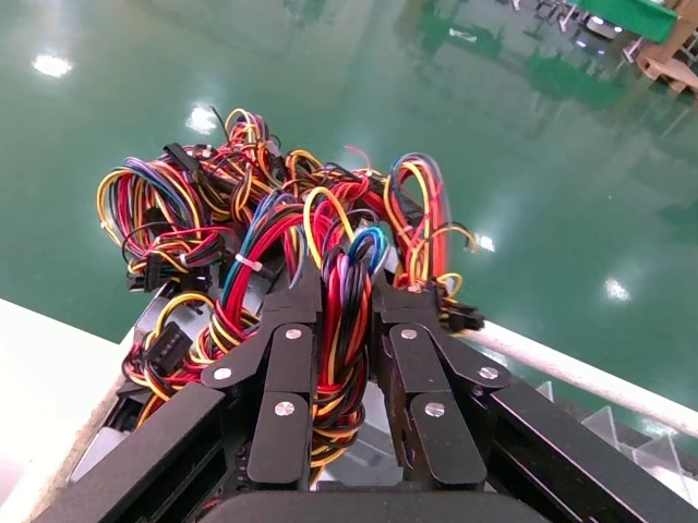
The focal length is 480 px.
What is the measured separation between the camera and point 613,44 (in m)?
4.905

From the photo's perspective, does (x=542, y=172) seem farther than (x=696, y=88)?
No

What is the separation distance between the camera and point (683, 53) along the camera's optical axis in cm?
508.4

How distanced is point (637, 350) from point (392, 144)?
140.5cm

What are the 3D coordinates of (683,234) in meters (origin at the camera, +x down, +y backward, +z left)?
(-0.147, -2.770, -1.843)

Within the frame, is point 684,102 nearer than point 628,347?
No

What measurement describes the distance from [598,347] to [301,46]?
2.221 metres

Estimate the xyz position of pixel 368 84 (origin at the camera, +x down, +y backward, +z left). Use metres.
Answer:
(-1.019, -2.757, -0.103)

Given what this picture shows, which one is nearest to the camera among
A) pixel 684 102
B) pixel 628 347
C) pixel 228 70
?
pixel 628 347

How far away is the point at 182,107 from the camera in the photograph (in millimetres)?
2059

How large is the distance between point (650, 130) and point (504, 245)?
2332mm

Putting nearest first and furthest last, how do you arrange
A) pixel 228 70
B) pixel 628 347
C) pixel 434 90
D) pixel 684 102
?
pixel 628 347, pixel 228 70, pixel 434 90, pixel 684 102

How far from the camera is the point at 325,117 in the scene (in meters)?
2.384

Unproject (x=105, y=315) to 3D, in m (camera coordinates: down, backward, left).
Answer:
(0.156, -1.321, 0.707)

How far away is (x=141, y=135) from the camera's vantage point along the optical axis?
1.854m

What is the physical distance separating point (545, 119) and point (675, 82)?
2289 millimetres

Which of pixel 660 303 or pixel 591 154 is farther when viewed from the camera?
pixel 591 154

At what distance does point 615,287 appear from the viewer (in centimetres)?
223.5

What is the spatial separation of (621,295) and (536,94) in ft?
5.953

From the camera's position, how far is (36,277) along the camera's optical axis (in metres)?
1.322

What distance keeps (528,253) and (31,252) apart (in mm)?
1948

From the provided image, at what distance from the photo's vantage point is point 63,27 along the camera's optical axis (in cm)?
216.4

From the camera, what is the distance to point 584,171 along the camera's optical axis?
2898 mm
